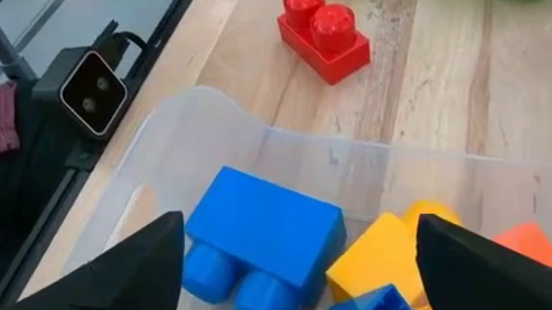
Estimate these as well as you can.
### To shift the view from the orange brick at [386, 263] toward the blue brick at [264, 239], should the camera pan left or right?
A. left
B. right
A.

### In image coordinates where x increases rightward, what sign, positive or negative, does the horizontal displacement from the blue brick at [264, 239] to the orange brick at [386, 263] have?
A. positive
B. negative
A.

